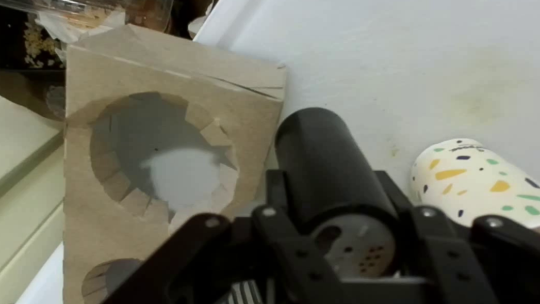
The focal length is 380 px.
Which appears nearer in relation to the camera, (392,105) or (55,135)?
(392,105)

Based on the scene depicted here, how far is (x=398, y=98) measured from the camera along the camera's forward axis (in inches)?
10.41

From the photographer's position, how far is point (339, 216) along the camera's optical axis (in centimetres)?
12.5

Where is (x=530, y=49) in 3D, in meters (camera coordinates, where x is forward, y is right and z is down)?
(0.249, 0.166, -0.066)

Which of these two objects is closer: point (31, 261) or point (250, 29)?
point (250, 29)

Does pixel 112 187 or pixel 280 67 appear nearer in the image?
pixel 112 187

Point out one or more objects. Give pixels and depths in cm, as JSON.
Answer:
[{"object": "matte brown cardboard box", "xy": [129, 232], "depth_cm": 22.7}, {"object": "smooth black cylinder", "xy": [330, 160], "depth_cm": 15.3}, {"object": "smooth white cutting board", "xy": [387, 46], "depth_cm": 24.9}]

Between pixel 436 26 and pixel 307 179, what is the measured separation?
0.160 metres

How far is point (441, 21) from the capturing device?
24.2 centimetres

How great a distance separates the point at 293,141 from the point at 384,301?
0.098 metres

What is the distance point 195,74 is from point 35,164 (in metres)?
0.415

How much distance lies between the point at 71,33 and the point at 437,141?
423 millimetres

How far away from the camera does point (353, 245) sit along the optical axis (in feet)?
0.429

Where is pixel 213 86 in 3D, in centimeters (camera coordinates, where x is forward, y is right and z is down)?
(18.5, -2.8, -3.2)

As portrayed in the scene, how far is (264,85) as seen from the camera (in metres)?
0.204

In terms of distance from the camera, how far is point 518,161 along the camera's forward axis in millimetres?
287

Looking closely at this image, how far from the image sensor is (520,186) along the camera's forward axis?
0.211 m

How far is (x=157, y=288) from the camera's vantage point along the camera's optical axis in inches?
3.50
